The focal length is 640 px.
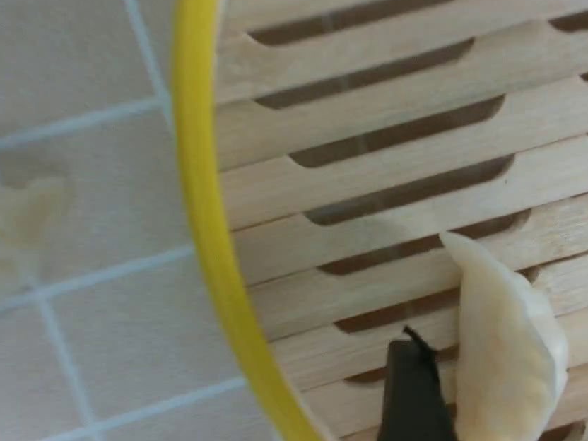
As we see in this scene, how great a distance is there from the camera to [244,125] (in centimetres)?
15.7

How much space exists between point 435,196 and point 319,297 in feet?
0.129

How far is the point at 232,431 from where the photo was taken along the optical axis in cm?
17.7

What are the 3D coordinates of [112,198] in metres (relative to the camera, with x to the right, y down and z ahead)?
(-0.047, -0.006, 0.168)

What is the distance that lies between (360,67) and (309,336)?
0.227ft

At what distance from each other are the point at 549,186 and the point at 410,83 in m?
0.046

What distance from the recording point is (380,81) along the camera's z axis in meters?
0.159

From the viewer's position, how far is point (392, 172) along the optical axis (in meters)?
0.162

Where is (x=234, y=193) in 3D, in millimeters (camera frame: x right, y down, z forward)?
(-15, -7, 158)

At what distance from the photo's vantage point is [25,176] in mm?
164

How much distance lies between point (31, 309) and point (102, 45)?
7.0cm

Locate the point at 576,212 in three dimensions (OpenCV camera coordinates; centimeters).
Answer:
(7.4, -0.2, 16.8)

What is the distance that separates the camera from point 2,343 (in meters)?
0.167

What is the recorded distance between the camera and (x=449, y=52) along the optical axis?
0.161 metres

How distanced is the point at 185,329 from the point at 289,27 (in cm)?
8.3

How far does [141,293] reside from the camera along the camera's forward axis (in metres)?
0.171

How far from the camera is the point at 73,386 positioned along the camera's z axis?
6.72 inches
